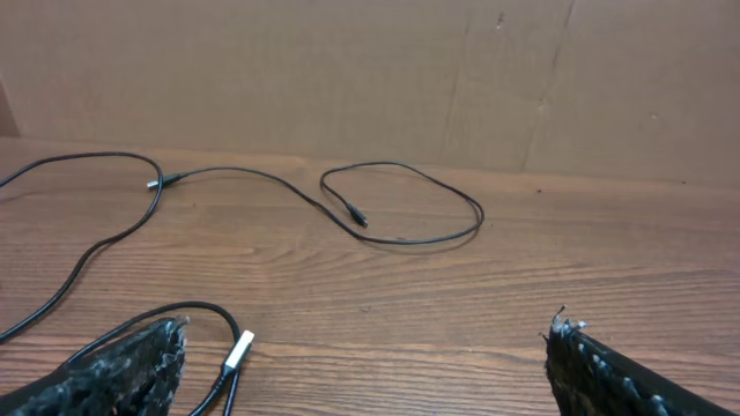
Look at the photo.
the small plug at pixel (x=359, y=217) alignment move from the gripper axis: Left by 1.5 centimetres, down by 13.8 centimetres.
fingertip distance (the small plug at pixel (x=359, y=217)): 36.2 centimetres.
